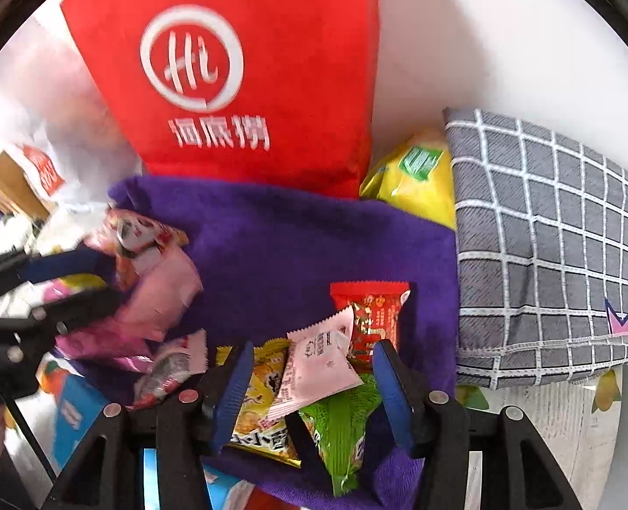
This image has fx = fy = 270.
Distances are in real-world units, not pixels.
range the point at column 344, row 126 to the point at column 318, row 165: 0.040 meters.
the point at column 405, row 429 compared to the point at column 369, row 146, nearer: The point at column 405, row 429.
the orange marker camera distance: Orange marker not found.
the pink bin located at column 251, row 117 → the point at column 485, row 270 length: Not in view.
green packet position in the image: column 343, row 420
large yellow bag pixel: column 413, row 180
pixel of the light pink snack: column 317, row 372
